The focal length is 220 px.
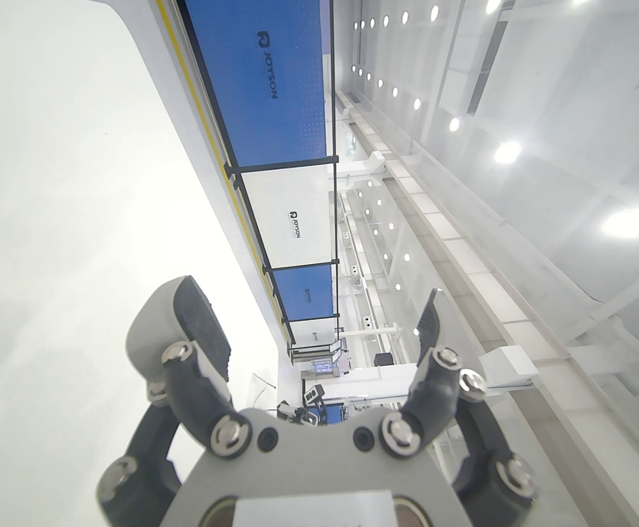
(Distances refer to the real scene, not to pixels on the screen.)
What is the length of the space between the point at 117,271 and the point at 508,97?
3858 mm

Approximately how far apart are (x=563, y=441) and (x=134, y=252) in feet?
12.118

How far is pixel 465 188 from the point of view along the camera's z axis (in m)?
3.411

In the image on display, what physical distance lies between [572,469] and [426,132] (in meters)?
4.665

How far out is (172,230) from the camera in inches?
12.36

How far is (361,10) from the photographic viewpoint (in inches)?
211.36

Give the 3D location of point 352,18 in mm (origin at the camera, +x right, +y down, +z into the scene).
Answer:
(770, -5947, 5484)

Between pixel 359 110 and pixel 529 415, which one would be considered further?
pixel 359 110

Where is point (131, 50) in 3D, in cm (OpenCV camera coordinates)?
(-23.1, -26.0, 26.5)

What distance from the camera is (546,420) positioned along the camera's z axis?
2.390m

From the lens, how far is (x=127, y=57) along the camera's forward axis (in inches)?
9.88

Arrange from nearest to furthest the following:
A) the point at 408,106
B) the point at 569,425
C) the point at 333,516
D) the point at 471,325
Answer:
the point at 333,516, the point at 569,425, the point at 471,325, the point at 408,106

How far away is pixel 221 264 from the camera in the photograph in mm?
481

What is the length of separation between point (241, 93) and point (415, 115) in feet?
14.472

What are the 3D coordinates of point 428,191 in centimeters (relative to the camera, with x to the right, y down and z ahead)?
(199.6, -132.7, 419.8)

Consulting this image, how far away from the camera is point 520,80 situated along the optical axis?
2.486 meters

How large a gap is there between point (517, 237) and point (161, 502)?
3673 mm

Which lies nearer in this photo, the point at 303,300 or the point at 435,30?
the point at 303,300

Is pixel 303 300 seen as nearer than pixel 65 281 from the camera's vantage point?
No

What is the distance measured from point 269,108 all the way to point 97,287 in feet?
3.780

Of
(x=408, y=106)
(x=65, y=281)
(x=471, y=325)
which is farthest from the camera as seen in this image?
(x=408, y=106)

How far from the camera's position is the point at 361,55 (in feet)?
19.363

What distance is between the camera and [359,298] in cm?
496.8
